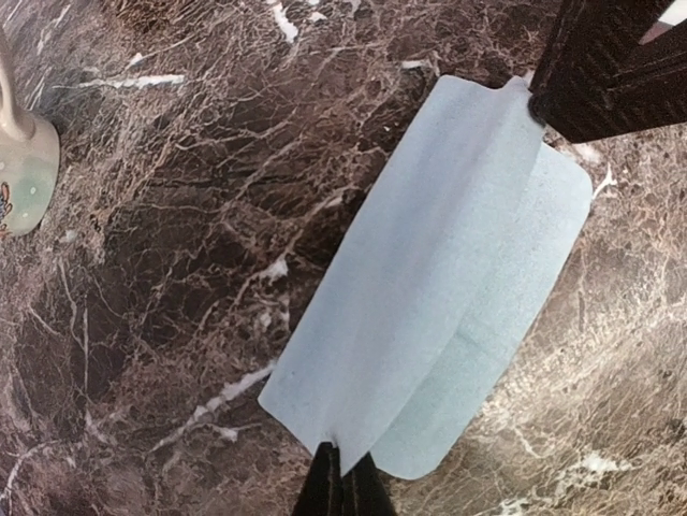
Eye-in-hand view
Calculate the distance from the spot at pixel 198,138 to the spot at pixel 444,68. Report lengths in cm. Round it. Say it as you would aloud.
Ten centimetres
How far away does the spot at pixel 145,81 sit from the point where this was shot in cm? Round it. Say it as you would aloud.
Fifteen centimetres
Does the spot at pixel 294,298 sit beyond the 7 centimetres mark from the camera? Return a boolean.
True
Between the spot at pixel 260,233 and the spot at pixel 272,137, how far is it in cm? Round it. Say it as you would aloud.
Four centimetres
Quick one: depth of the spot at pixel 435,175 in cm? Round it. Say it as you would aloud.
Ten centimetres
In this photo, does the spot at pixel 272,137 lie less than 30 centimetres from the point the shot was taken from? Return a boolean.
True
